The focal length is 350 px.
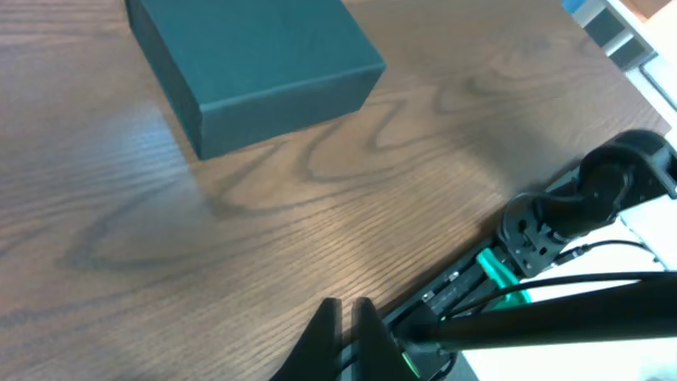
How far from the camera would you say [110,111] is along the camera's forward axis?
0.34 meters

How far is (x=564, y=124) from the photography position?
1.940 ft

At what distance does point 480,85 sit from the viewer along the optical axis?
0.56 m

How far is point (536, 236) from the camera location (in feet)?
1.34

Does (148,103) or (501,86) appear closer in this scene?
(148,103)

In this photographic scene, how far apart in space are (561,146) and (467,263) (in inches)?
12.72

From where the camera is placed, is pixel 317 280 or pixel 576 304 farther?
pixel 317 280

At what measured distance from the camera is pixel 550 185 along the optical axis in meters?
0.47

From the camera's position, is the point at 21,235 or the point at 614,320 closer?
the point at 614,320

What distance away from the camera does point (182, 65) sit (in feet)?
0.94

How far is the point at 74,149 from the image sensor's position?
1.024 feet

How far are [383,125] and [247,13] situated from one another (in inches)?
7.98

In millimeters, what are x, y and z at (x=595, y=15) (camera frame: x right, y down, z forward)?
(840, -570, 1126)

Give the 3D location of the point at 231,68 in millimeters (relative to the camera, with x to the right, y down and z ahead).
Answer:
(-92, -105, 303)

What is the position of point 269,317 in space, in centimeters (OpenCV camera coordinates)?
(-6.0, 11.0, 30.8)

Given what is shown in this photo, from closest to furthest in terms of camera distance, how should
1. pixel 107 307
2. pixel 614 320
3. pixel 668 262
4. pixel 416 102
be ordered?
pixel 614 320 → pixel 107 307 → pixel 668 262 → pixel 416 102

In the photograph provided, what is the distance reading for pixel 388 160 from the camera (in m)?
0.43

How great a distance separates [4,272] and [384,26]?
52.4 centimetres

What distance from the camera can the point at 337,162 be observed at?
1.317 feet

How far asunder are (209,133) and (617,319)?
303 mm

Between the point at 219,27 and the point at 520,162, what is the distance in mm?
433

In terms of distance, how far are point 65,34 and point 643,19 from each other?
4.688 ft

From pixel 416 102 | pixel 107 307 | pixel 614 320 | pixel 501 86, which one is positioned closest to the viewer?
pixel 614 320
